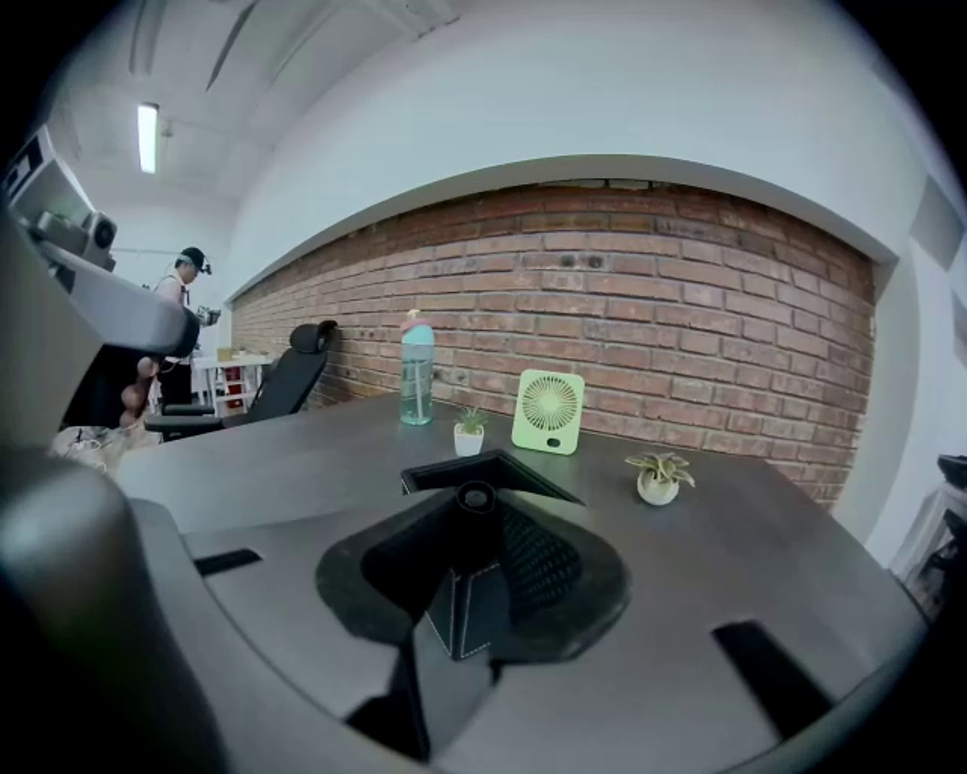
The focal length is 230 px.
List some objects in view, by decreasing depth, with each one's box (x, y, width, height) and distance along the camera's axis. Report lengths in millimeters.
black office chair: [145, 320, 192, 121]; 818 mm
blue water bottle: [400, 310, 35, 115]; 510 mm
green square fan: [512, 369, 73, 86]; 458 mm
potted plant: [453, 407, 34, 50]; 416 mm
potted plant: [626, 454, 69, 52]; 253 mm

